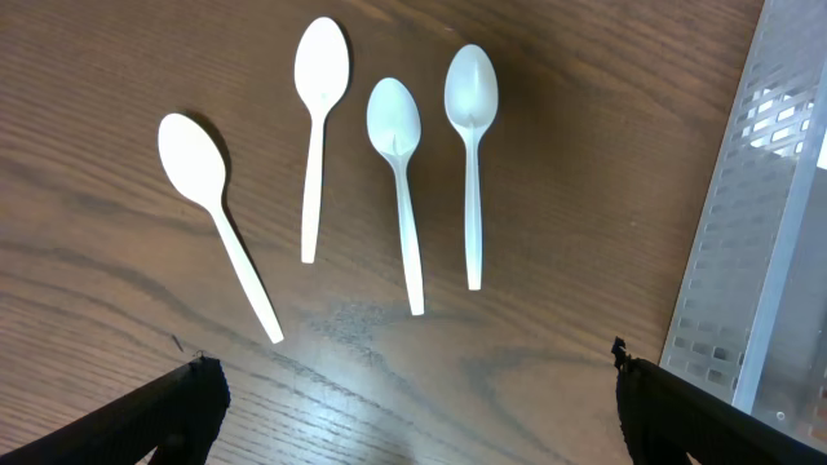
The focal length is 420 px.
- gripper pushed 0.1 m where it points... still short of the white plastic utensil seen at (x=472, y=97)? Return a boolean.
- True
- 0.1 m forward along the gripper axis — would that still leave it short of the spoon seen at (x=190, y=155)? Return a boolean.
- True
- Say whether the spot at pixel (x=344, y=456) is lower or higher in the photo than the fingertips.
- Lower
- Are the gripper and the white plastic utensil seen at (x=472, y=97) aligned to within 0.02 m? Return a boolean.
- False
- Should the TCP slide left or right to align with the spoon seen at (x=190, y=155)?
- Left
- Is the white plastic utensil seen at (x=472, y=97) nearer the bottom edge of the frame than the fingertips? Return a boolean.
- False
